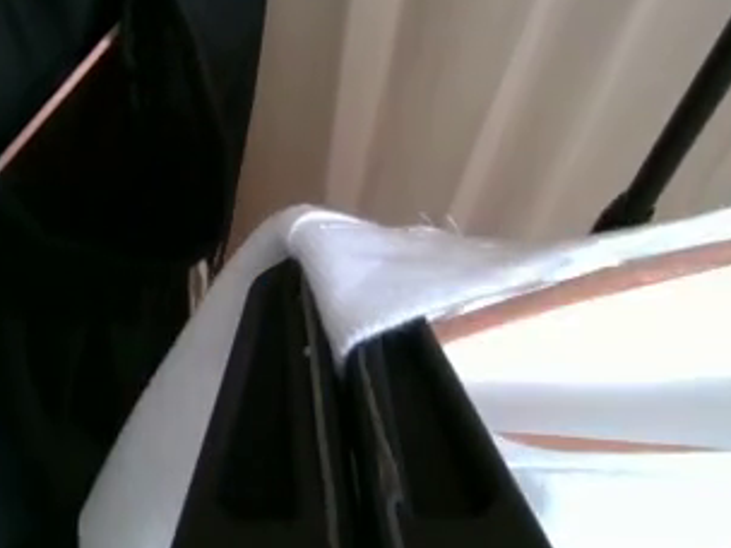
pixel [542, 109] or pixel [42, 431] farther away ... pixel [542, 109]
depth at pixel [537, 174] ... 116 cm
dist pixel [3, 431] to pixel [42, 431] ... 2 cm
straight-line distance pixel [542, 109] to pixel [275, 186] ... 36 cm
